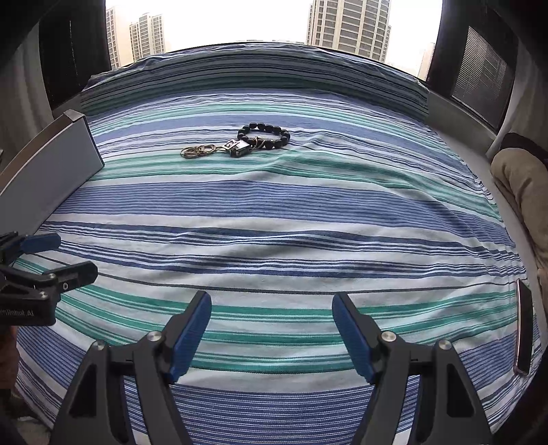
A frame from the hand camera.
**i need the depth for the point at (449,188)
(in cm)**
~26 cm

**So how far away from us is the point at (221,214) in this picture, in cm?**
~20 cm

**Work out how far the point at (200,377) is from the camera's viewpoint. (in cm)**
~11 cm

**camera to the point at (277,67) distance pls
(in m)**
~0.43 m

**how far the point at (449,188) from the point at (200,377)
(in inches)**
~17 in

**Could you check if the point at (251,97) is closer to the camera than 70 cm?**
yes

